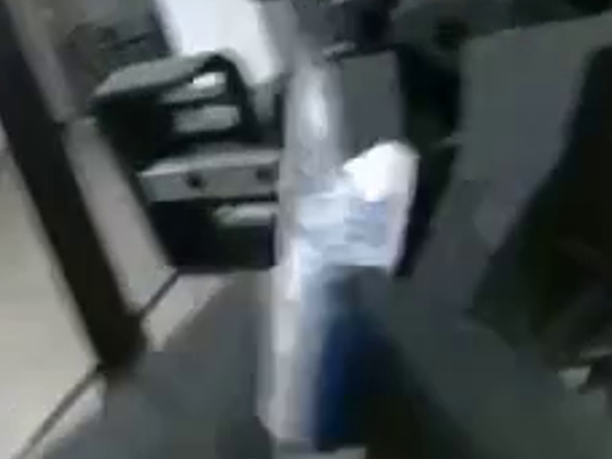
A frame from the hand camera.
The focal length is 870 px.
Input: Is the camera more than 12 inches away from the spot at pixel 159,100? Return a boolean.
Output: false
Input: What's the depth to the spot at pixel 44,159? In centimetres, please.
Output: Close to 60.0 centimetres.
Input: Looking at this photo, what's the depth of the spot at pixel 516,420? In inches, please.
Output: It's about 2.7 inches away.
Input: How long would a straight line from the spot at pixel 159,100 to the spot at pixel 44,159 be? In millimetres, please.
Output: Estimated: 420 millimetres.
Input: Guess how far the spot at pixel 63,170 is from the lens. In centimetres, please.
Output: Its depth is about 60.6 centimetres.
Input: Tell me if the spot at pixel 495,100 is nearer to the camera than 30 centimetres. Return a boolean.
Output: true
